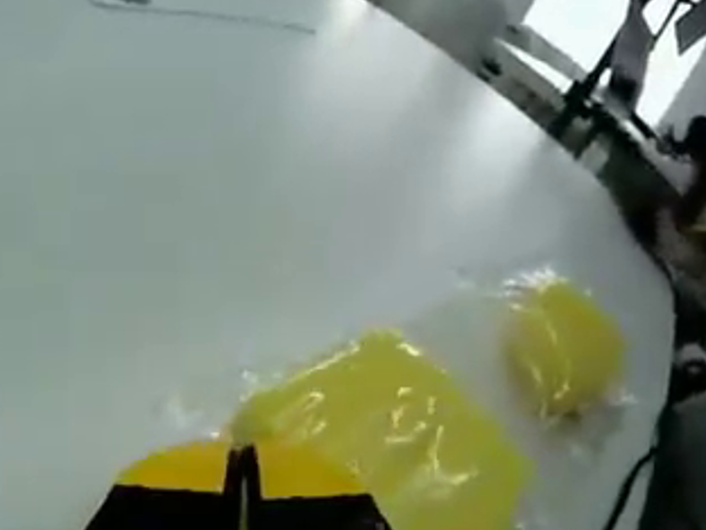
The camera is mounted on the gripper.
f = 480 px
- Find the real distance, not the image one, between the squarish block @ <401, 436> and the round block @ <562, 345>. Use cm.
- 13.5 centimetres
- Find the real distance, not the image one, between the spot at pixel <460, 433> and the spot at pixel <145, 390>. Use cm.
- 10.6 centimetres
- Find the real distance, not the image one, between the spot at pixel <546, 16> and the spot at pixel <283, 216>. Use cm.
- 488.8 centimetres
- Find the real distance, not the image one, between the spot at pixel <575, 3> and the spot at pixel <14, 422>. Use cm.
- 505.7 centimetres
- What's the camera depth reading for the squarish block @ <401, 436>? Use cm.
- 13.7 centimetres
